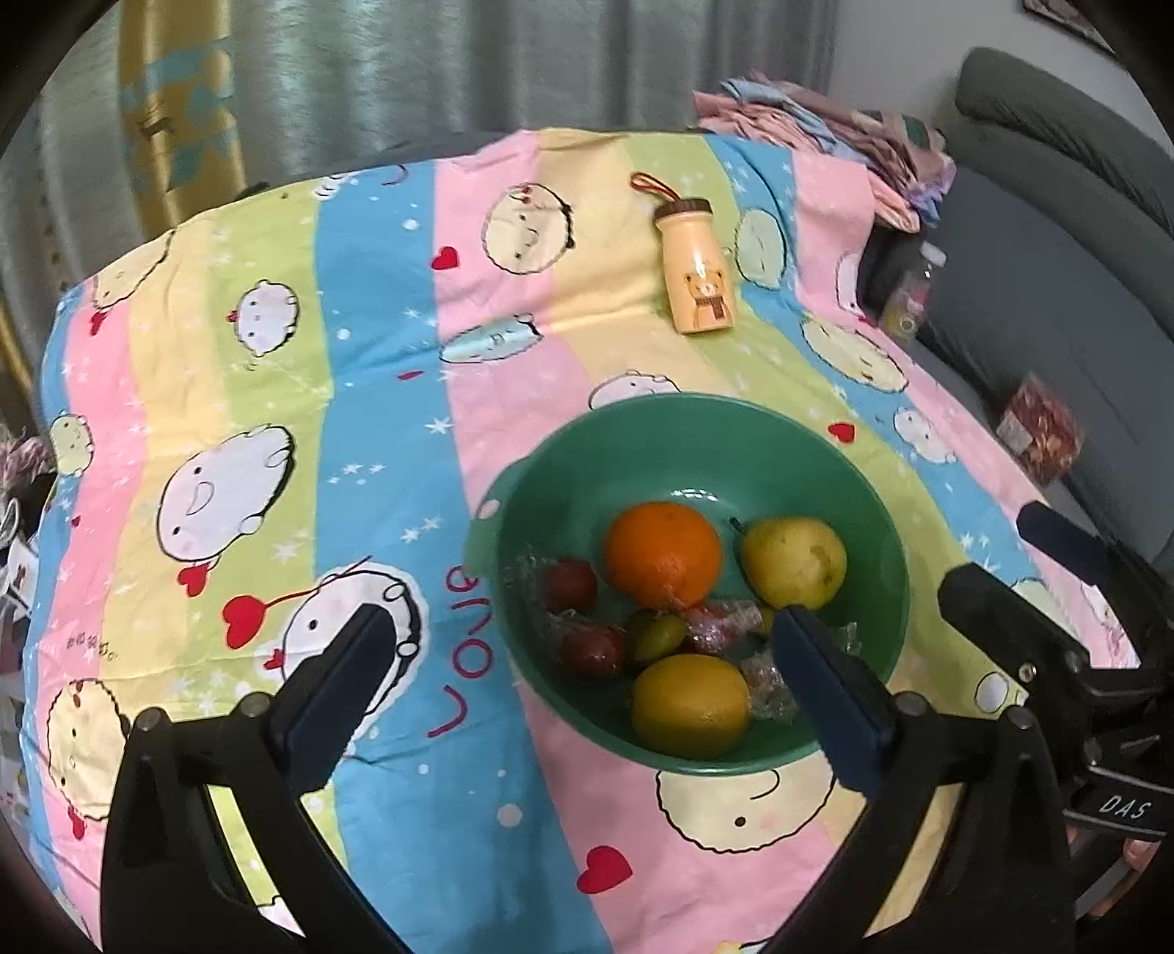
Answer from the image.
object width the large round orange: 64 mm
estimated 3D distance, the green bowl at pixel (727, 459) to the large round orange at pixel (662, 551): 86 mm
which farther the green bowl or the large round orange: the green bowl
